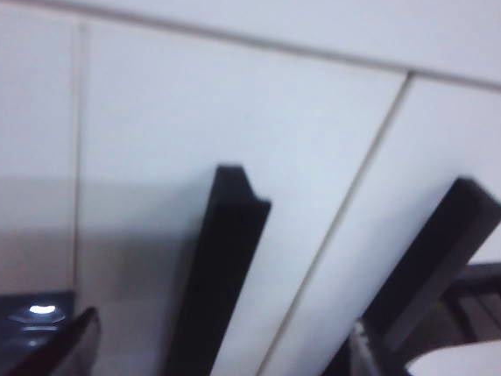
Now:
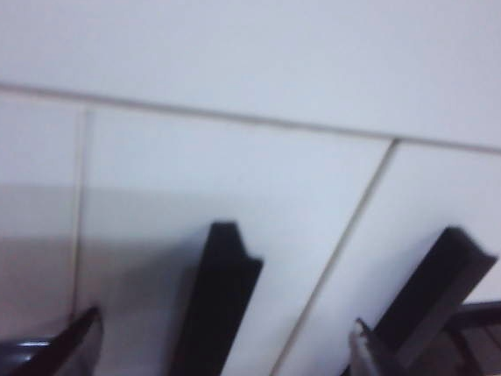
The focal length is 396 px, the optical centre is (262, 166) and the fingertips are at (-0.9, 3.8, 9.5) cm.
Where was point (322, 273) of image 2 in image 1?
[328, 230]
